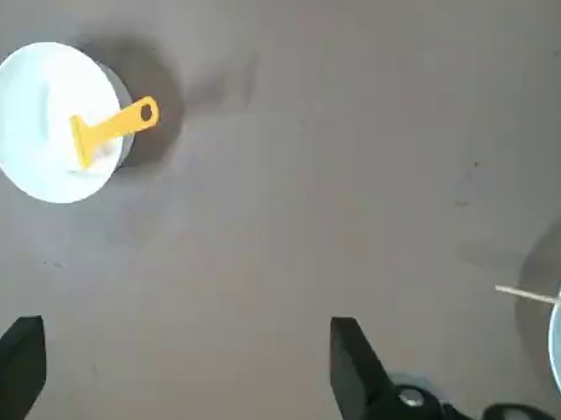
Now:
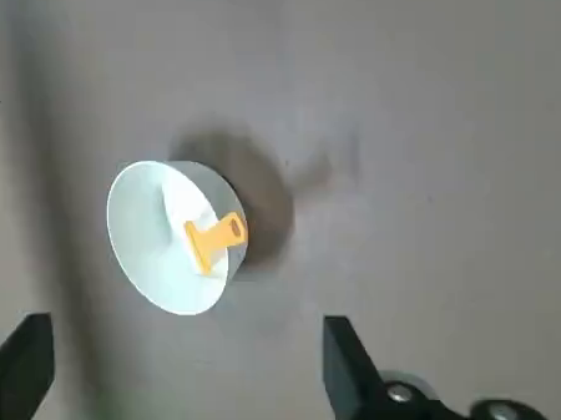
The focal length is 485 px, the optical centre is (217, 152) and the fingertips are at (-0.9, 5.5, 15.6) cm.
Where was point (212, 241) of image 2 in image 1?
[104, 132]
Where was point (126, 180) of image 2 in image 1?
[21, 59]
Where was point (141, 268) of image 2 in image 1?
[13, 155]
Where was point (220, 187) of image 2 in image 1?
[119, 85]
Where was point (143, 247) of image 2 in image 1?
[19, 134]
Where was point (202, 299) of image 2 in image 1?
[75, 192]
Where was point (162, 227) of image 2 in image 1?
[41, 120]
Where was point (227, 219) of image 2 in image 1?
[136, 105]
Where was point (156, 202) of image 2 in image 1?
[41, 93]
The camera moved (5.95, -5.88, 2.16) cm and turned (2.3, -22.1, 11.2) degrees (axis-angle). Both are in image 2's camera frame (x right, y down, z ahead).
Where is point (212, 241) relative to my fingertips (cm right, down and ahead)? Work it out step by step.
Match in image 1: (104, 132)
Lens distortion: small
Without the rotation = (104, 132) rotated by (-2.3, 22.1, -11.2) degrees = (293, 155)
Parallax in y = 155 − 241 = -86 px
Pixels from centre = 155 − 152 = 3 px
Depth = (focal length × move down − pixels from centre × move ahead) / parallax = (485 × (-5.88) − 3 × 2.16) / (-86) = (-2851.8 − 6.48) / (-86) = -2858.28 / (-86) = 33.2 cm
Right of the camera = (x − centre x) × depth / focal length = (212 − 217) × 33.2 / 485 = -0.3 cm
Down from the camera = (y − centre y) × depth / focal length = (241 − 152) × 33.2 / 485 = 6.1 cm
Offset = (right, down, depth) − fingertips = (-0.3, 6.1, 33.2) − (-0.9, 5.5, 15.6) = (0.6, 0.6, 17.6) cm
Would closing now pinch that exact spot? no
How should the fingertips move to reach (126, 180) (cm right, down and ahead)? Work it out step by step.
Match in image 1: (21, 59)
Lens distortion: small
Without the rotation = (21, 59) rotated by (-2.3, 22.1, -11.2) degrees = (206, 105)
Parallax in x = 206 − 126 = 80 px
Pixels from centre = 206 − 217 = -11 px
Depth = (focal length × move right − pixels from centre × move ahead) / parallax = (485 × 5.95 − (-11) × 2.16) / 80 = (2885.75 − (-23.76)) / 80 = 2909.51 / 80 = 36.4 cm
Right of the camera = (x − centre x) × depth / focal length = (126 − 217) × 36.4 / 485 = -6.8 cm
Down from the camera = (y − centre y) × depth / focal length = (180 − 152) × 36.4 / 485 = 2.1 cm
Offset = (right, down, depth) − fingertips = (-6.8, 2.1, 36.4) − (-0.9, 5.5, 15.6) = (-5.9, -3.4, 20.8) cm
Would closing now pinch that exact spot? no
